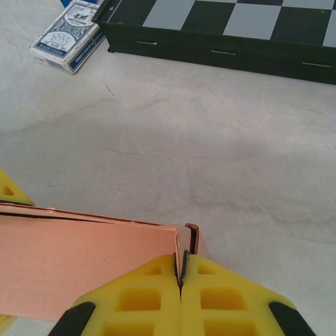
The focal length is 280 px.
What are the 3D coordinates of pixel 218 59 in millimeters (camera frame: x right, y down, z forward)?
(48, -103, 259)

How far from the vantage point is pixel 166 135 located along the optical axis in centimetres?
25.2

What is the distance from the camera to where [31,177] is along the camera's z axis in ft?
0.878

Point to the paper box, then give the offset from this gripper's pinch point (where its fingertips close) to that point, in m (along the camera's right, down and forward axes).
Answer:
(61,262), offset (-0.049, 0.004, 0.023)

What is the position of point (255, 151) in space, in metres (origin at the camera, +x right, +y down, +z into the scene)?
(0.072, -0.014, 0.226)

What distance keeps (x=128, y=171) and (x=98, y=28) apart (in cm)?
18.0

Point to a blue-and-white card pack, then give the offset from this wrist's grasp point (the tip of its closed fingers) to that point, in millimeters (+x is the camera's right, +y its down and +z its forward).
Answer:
(70,31), offset (-116, -191, 224)

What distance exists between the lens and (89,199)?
0.797 feet

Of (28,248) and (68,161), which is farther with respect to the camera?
(68,161)

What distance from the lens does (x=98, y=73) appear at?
0.306m

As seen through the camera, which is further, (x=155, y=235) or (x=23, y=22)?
(x=23, y=22)

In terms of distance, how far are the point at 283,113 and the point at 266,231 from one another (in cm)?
10.3

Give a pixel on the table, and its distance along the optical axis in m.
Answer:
[271,161], 0.219 m

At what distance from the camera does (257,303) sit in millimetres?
60

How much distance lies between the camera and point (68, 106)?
0.296 meters

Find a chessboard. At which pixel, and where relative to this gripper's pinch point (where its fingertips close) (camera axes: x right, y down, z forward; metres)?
[257, 28], offset (0.070, -0.153, 0.135)

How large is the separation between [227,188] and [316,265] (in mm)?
81

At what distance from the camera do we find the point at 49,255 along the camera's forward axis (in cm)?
11.7

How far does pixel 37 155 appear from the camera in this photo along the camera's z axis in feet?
0.910

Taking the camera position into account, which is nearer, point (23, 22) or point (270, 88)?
point (270, 88)

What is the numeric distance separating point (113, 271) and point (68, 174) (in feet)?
0.553
